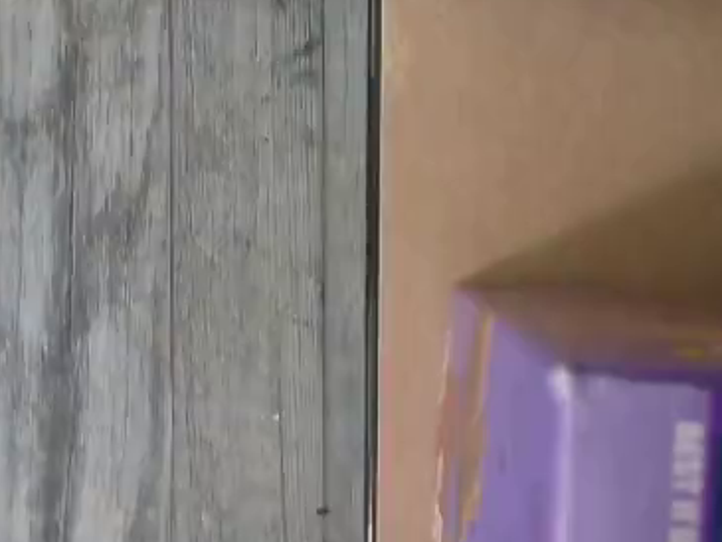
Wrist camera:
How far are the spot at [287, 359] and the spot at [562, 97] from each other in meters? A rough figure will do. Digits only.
0.13

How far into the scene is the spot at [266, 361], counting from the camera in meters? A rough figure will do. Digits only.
0.37

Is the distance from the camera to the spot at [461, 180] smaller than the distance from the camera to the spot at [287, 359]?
yes

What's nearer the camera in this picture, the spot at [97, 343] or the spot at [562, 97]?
spot at [562, 97]

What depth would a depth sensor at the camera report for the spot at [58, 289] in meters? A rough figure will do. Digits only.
0.37

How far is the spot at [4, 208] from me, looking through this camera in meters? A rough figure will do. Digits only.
0.37

